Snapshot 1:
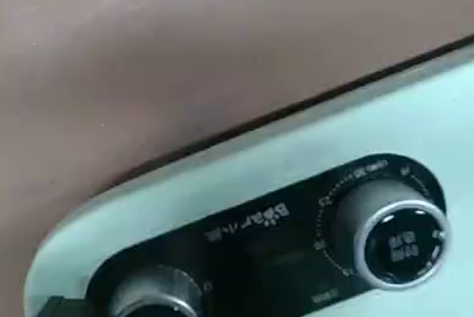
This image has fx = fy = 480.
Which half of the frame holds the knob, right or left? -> Right.
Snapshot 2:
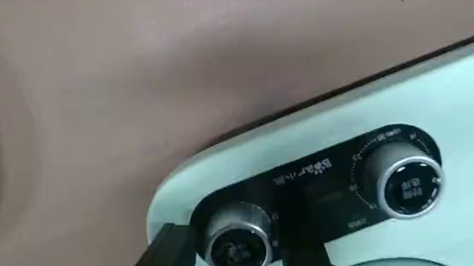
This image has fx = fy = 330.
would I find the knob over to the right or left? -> Right.
